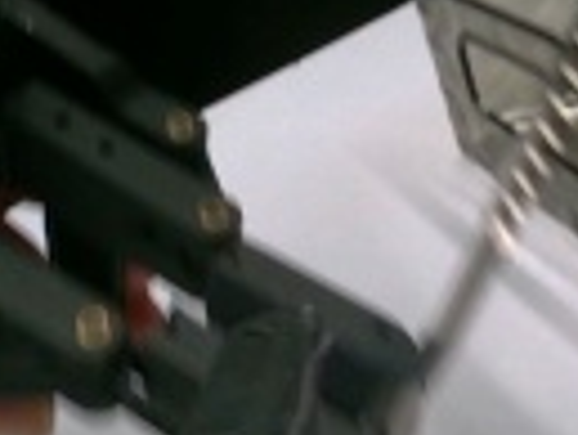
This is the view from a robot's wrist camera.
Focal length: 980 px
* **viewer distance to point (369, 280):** 34 centimetres.
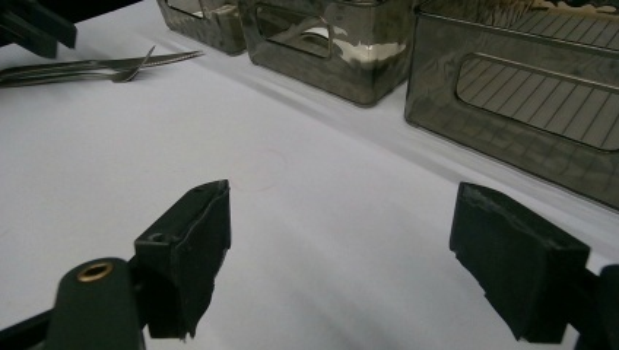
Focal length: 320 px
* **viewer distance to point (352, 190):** 19 centimetres.
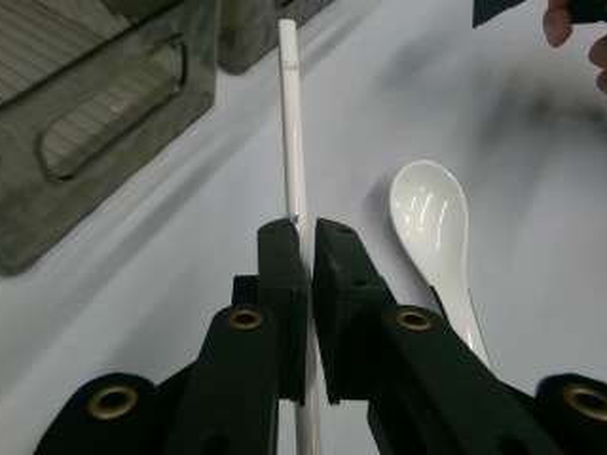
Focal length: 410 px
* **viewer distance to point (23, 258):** 16 centimetres.
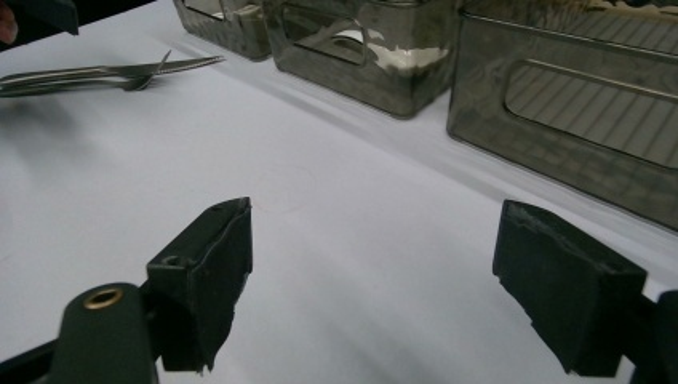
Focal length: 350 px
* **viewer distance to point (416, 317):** 15 centimetres.
